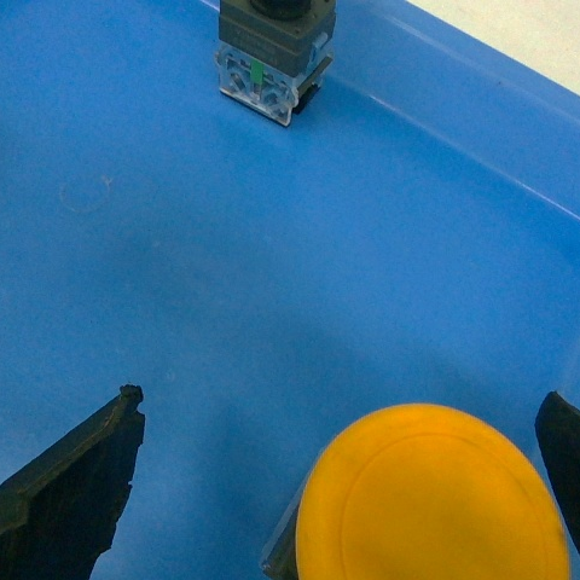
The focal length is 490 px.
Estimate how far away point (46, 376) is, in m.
0.139
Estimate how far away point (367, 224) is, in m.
0.180
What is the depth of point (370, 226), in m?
0.179
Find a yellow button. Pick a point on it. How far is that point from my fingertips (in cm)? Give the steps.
Where the fingertips would meet: at (337, 408), depth ≈ 10.1 cm
Yellow button: at (433, 496), depth ≈ 6.8 cm
Forward = object depth - fingertip depth = 6.8 - 10.1 = -3.3 cm
Right of the fingertips ≈ 1.0 cm
Down from the fingertips ≈ 0.5 cm
Total distance = √(forward² + right² + down²) = √((-3.3)² + 1.0² + 0.5²) = 3.5 cm
